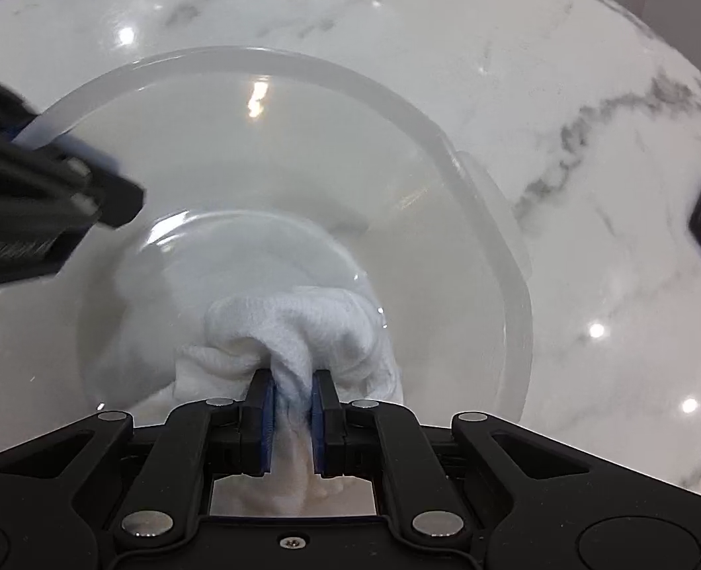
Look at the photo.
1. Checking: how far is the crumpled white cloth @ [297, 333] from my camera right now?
I'd estimate 0.131 m.
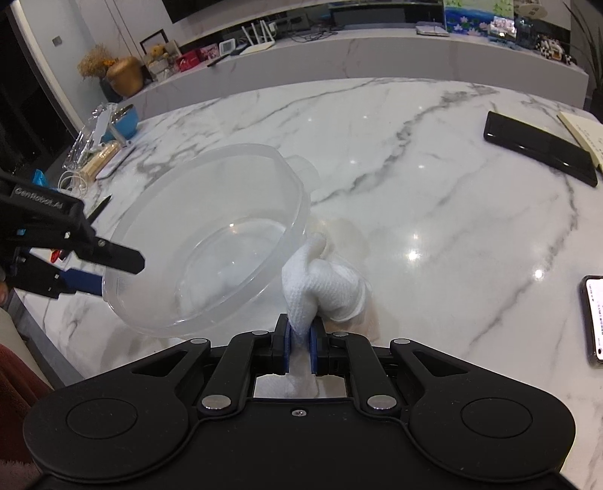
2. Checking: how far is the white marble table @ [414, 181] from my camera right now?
I'd estimate 0.251 m.
